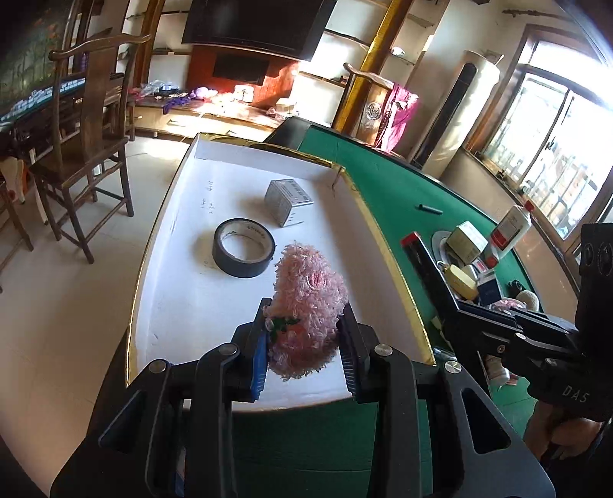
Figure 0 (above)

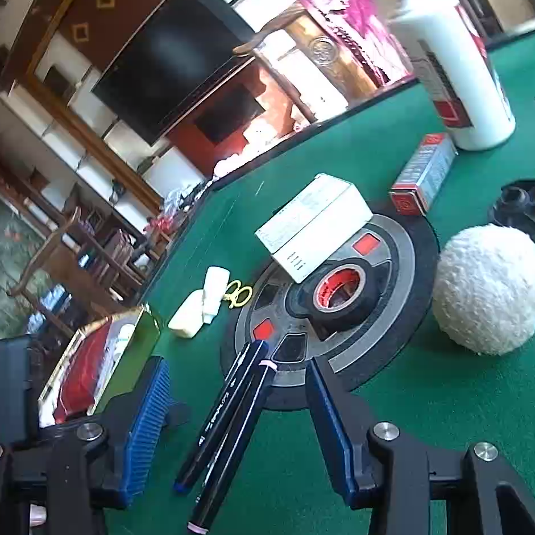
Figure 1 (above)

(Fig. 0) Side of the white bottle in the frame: right.
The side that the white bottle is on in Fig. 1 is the right.
